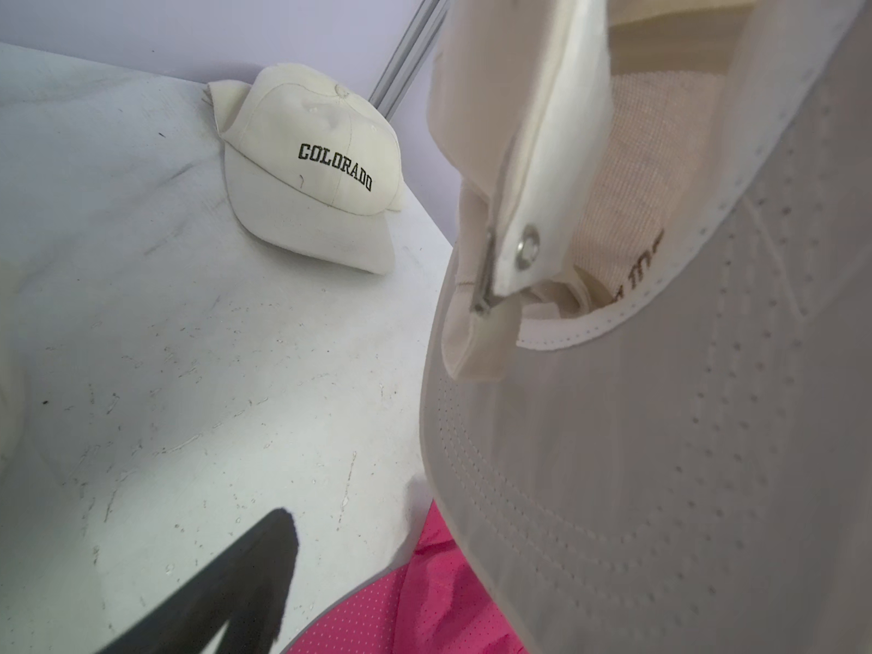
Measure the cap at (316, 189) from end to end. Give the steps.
True span ~ 21.2 cm
Endpoints: (293, 64), (330, 260)
Span in pixels = sqrt((330 - 293)**2 + (260 - 64)**2) = 199 px
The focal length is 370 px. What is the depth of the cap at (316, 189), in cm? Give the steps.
Depth = focal length * true span / span in pixels = 370 * 21.2 / 199 = 39.4 cm
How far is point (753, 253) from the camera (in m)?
0.062
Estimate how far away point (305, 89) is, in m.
0.386
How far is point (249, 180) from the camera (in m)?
0.354
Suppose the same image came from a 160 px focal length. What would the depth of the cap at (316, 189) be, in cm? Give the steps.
Depth = focal length * true span / span in pixels = 160 * 21.2 / 199 = 17.0 cm
